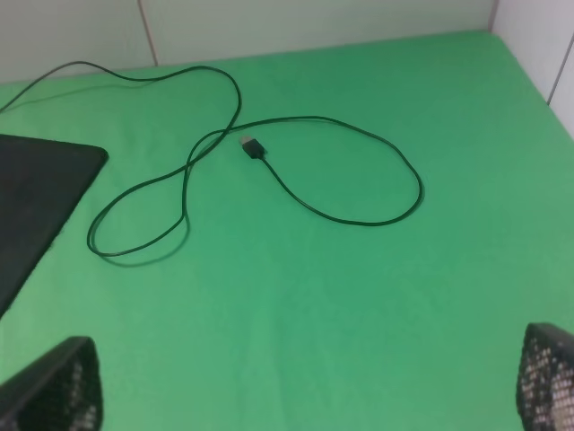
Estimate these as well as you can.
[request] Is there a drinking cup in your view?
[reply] No, there is no drinking cup in view.
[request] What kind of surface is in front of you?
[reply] A flat green surface
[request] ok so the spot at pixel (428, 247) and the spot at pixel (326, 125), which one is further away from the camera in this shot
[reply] the spot at pixel (326, 125)
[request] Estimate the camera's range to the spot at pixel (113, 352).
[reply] 41 centimetres
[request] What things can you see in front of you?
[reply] I can see a thin dark cable with a USB plug, a flat black object at the left, a green surface, and two dark, blurry gripper tips.
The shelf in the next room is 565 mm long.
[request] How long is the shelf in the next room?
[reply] 565 mm
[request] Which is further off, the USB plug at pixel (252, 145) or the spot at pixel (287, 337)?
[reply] the USB plug at pixel (252, 145)
